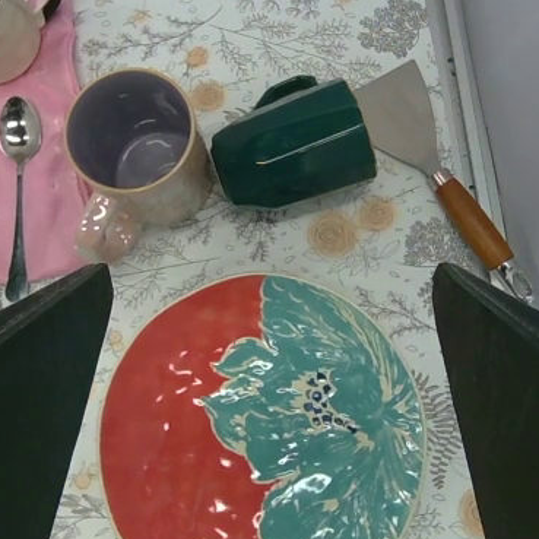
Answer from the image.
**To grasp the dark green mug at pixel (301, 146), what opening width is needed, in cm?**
10.9cm.

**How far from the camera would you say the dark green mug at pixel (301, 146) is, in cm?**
40.6cm.

